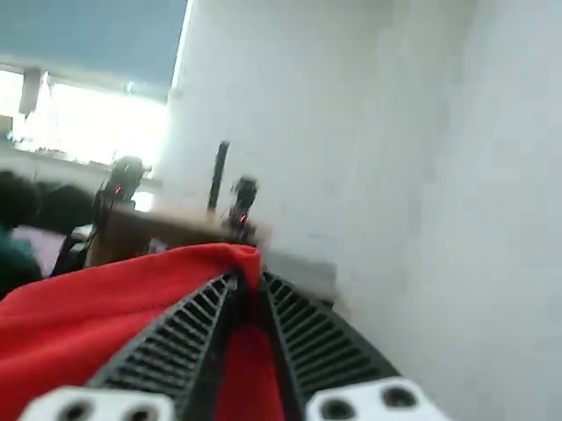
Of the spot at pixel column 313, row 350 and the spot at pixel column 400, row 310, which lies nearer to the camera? spot at pixel column 313, row 350
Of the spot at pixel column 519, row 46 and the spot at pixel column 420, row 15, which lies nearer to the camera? spot at pixel column 519, row 46
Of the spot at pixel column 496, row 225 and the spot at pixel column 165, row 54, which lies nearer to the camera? spot at pixel column 496, row 225
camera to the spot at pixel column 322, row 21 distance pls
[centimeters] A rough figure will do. 265
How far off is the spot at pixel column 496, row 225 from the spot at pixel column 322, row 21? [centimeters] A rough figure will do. 193
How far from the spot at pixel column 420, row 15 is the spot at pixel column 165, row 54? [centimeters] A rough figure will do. 168
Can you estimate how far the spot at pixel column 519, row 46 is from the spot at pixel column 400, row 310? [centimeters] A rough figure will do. 109
